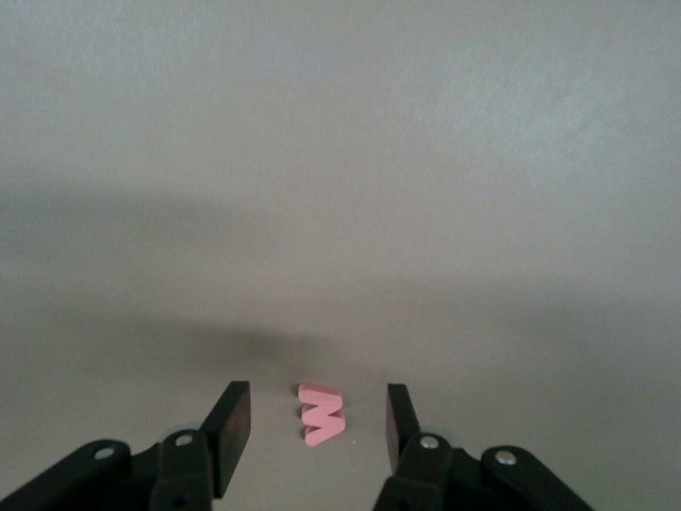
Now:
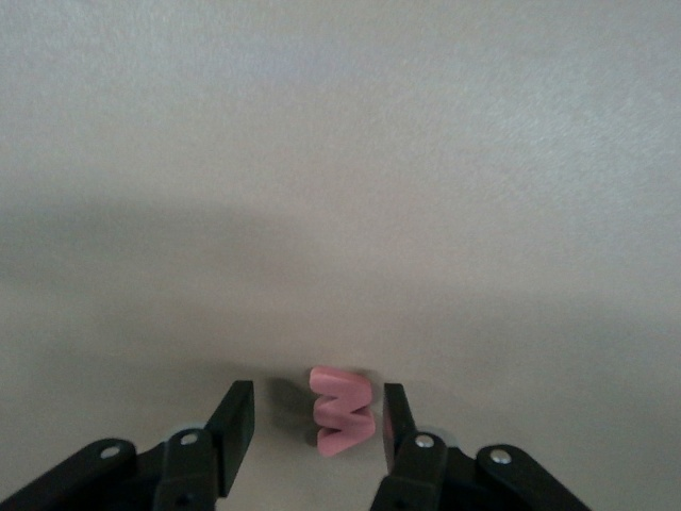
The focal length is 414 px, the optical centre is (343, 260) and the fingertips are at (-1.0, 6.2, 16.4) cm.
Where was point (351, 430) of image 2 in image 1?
[329, 427]
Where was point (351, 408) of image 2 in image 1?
[328, 412]
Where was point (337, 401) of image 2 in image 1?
[319, 407]
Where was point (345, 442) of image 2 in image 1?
[323, 436]
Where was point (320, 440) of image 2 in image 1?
[306, 435]
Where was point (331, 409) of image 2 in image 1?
[314, 413]
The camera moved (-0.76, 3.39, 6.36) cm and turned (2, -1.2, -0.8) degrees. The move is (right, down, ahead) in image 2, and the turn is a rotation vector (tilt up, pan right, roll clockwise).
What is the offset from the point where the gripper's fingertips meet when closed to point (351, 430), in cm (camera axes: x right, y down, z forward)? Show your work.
In image 1: (329, 427)
Lens distortion: small
Without the rotation = (329, 427) rotated by (-2, 1.2, 0.8) degrees = (335, 444)
Shift in x = 335 − 351 = -16 px
Pixels from centre = 335 − 343 = -8 px
Depth = (focal length × move right − pixels from centre × move ahead) / shift = (414 × (-0.76) − (-8) × 6.36) / (-16) = (-314.64 − (-50.88)) / (-16) = -263.76 / (-16) = 16.5 cm
Right of the camera = (x − centre x) × depth / focal length = (351 − 343) × 16.5 / 414 = 0.3 cm
Down from the camera = (y − centre y) × depth / focal length = (430 − 260) × 16.5 / 414 = 6.8 cm
From the fingertips = (right, down, depth) − fingertips = (0.3, 6.8, 16.5) − (-1.0, 6.2, 16.4) = (1.3, 0.6, 0.1) cm
Is that point where the fingertips would close? yes
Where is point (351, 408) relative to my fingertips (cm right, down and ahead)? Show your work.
In image 1: (328, 412)
Lens distortion: small
Without the rotation = (328, 412) rotated by (-2, 1.2, 0.8) degrees = (334, 428)
Shift in y = 428 − 408 = 20 px
Pixels from centre = 428 − 260 = 168 px
Depth = (focal length × move down − pixels from centre × move ahead) / shift = (414 × 3.39 − 168 × 6.36) / 20 = (1403.46 − 1068.48) / 20 = 334.98 / 20 = 16.7 cm
Right of the camera = (x − centre x) × depth / focal length = (351 − 343) × 16.7 / 414 = 0.3 cm
Down from the camera = (y − centre y) × depth / focal length = (408 − 260) × 16.7 / 414 = 6.0 cm
From the fingertips = (right, down, depth) − fingertips = (0.3, 6.0, 16.7) − (-1.0, 6.2, 16.4) = (1.3, -0.2, 0.3) cm
Is that point where the fingertips would close? yes
